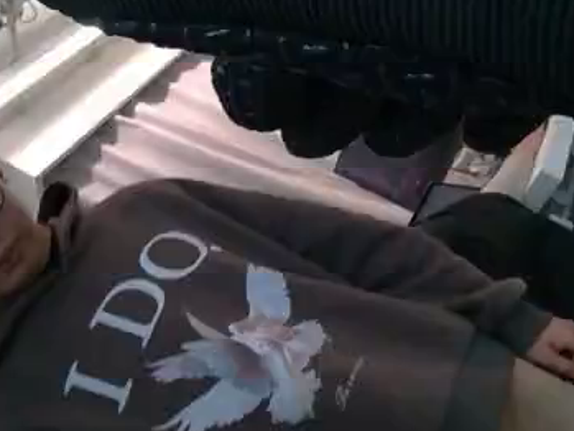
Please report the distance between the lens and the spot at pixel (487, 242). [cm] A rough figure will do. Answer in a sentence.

In this image, the depth of the spot at pixel (487, 242) is roughly 131 cm.

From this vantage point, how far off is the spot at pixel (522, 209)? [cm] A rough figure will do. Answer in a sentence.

The camera sees the spot at pixel (522, 209) at a depth of 137 cm.

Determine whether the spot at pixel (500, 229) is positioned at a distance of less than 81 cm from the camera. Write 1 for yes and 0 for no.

0

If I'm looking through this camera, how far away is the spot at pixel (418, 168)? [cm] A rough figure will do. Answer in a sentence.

The spot at pixel (418, 168) has a depth from the camera of 223 cm.

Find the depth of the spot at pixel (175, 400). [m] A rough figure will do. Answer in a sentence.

The range from the camera to the spot at pixel (175, 400) is 0.63 m.

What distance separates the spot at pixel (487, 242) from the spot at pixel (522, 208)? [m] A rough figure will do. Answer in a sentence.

The distance from the spot at pixel (487, 242) to the spot at pixel (522, 208) is 0.13 m.

